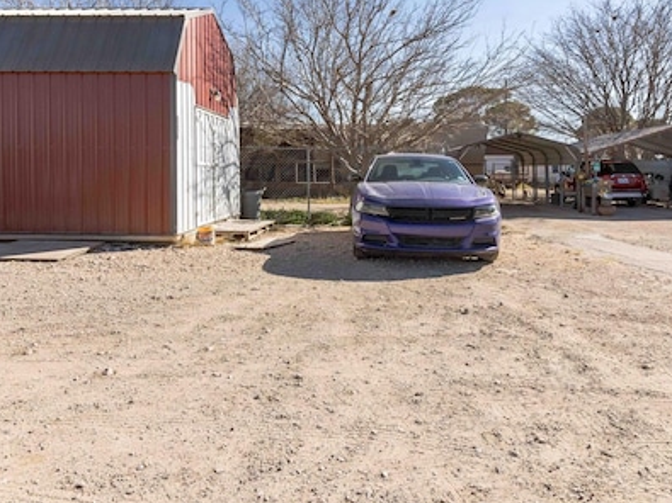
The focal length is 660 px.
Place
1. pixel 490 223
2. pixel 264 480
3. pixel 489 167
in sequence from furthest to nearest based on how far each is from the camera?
pixel 489 167 > pixel 490 223 > pixel 264 480

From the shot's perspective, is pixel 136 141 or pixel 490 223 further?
pixel 136 141

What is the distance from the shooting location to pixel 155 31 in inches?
443

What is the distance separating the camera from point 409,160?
34.9 feet

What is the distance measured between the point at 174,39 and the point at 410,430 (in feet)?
30.6

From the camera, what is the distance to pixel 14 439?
136 inches

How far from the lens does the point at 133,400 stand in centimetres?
406

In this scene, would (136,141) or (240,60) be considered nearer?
(136,141)

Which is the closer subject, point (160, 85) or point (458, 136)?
point (160, 85)

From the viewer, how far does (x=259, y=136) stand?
19.4 metres

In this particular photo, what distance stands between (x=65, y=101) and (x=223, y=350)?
299 inches

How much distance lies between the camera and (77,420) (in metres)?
3.72

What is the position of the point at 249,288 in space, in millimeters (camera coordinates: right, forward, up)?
(-1022, 7755, -431)

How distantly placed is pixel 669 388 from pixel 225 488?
10.0 ft

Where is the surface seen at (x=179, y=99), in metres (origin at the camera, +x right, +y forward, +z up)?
(-2.67, 11.26, 2.59)

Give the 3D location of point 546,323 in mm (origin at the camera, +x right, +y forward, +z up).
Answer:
(1935, 6166, -666)

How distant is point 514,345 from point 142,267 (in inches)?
221

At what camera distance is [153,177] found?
11.2 meters

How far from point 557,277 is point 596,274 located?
0.66 metres

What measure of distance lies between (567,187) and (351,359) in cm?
2170

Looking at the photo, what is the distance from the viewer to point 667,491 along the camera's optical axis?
3029 mm

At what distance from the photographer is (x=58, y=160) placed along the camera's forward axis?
11.1 metres

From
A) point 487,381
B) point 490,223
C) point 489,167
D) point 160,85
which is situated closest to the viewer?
point 487,381
